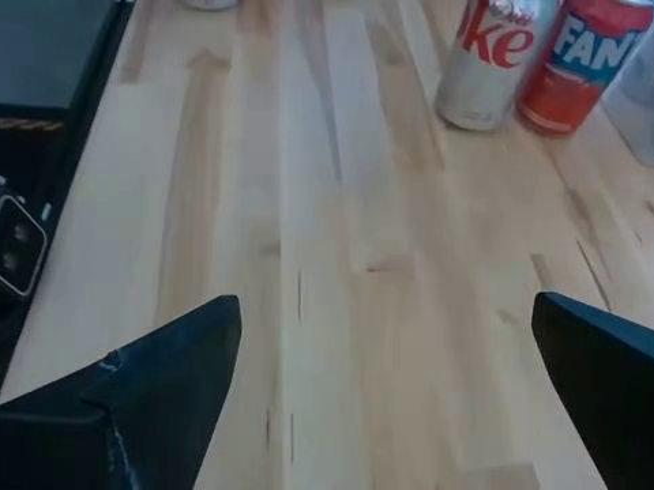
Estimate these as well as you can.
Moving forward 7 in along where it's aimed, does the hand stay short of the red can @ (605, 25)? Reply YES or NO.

YES

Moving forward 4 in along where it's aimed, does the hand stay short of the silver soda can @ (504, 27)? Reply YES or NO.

YES

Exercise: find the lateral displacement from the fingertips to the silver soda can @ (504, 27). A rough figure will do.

4 in to the right

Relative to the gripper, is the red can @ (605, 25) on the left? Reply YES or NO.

NO

